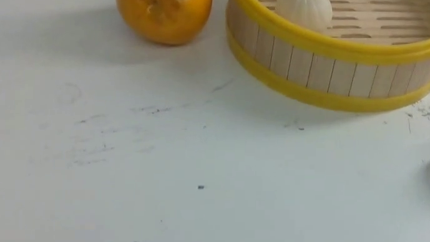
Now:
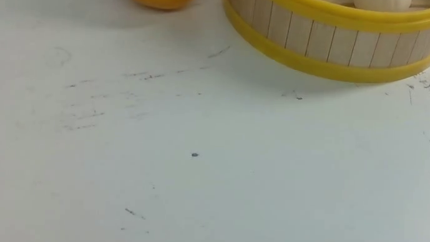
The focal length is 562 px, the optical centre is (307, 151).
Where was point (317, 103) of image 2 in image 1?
[319, 133]
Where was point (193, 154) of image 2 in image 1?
[199, 187]
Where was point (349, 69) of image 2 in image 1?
[349, 99]
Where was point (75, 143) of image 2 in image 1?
[86, 178]
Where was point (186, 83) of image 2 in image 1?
[192, 116]
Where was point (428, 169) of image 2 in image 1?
[427, 197]
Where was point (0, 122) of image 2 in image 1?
[14, 158]
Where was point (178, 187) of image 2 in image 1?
[185, 219]
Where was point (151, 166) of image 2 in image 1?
[158, 199]
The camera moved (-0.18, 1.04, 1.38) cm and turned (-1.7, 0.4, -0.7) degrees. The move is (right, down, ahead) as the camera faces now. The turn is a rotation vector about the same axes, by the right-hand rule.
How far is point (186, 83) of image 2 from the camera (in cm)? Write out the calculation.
In image 1: (192, 116)
Lens distortion: small
With the camera's turn undone = (192, 116) rotated by (1.7, -0.4, 0.7) degrees = (188, 98)
Shift in y = 98 - 83 = 15 px
Pixels from centre = 98 - 151 = -53 px
Depth = (focal length * move down - pixels from centre * move ahead) / shift = (562 * 1.04 - (-53) * 1.38) / 15 = (584.48 - (-73.14)) / 15 = 657.62 / 15 = 43.8 cm
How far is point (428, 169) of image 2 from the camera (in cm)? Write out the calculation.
In image 1: (427, 197)
Lens distortion: small
With the camera's turn undone = (427, 197) rotated by (1.7, -0.4, 0.7) degrees = (422, 182)
Shift in y = 182 - 169 = 13 px
Pixels from centre = 182 - 151 = 31 px
Depth = (focal length * move down - pixels from centre * move ahead) / shift = (562 * 1.04 - 31 * 1.38) / 13 = (584.48 - 42.78) / 13 = 541.7 / 13 = 41.7 cm
